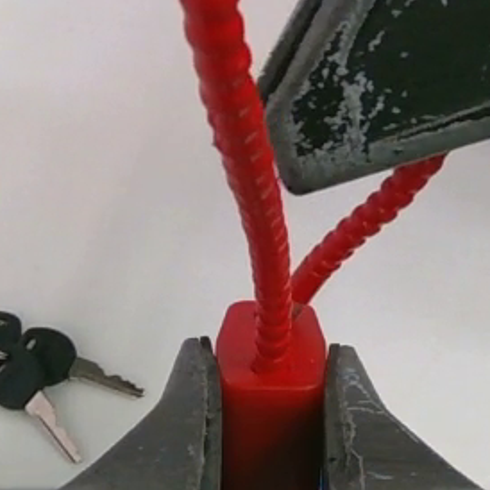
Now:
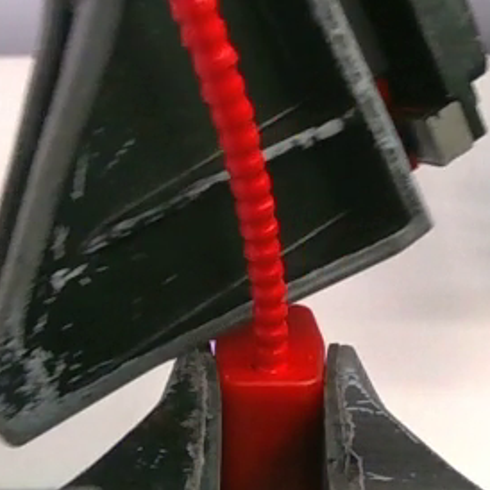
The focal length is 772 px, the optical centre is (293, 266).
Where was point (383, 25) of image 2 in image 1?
moved
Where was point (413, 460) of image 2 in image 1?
on the gripper
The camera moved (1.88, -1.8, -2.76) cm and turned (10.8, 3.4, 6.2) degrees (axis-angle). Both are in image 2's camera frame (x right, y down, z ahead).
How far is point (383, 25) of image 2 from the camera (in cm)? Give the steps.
Match in image 1: it moved, so can't triangulate
Depth by eye: about 12.5 cm
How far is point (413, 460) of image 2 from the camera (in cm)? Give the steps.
Match in image 1: it moves with the camera, so can't triangulate
Depth by eye: about 8.9 cm
